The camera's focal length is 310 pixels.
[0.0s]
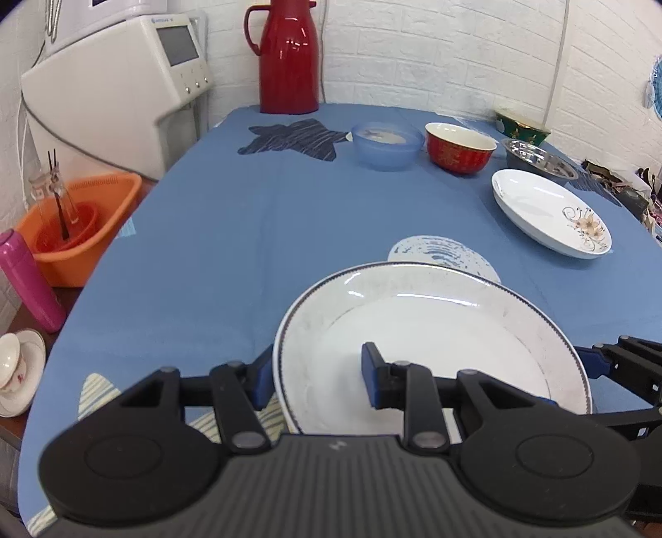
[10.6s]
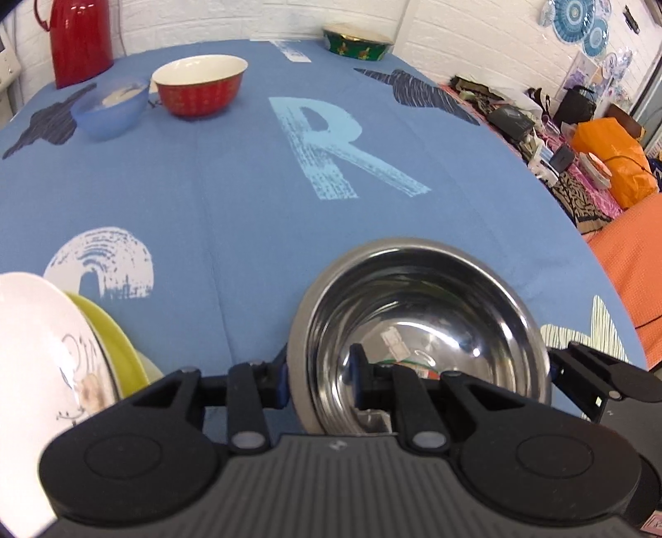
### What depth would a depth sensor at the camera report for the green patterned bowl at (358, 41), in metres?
Estimated at 0.485 m.

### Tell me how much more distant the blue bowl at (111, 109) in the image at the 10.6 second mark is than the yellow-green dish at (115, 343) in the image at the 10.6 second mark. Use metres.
Approximately 0.085 m.

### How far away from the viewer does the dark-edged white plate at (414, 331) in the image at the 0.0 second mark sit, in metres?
0.184 m.

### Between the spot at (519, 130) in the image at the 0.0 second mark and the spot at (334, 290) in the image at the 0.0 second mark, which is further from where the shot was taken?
the spot at (519, 130) in the image at the 0.0 second mark

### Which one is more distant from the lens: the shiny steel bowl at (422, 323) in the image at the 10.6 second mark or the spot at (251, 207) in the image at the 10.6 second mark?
I'd go with the spot at (251, 207) in the image at the 10.6 second mark.

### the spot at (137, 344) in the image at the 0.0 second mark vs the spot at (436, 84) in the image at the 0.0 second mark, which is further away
The spot at (436, 84) in the image at the 0.0 second mark lies farther out.

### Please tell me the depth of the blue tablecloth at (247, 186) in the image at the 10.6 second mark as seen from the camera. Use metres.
About 0.237 m from the camera.

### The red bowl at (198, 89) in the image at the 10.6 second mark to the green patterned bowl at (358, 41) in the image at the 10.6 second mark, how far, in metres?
The distance is about 0.412 m.

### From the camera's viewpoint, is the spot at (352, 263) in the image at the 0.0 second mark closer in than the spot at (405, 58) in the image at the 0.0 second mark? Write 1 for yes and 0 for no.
1

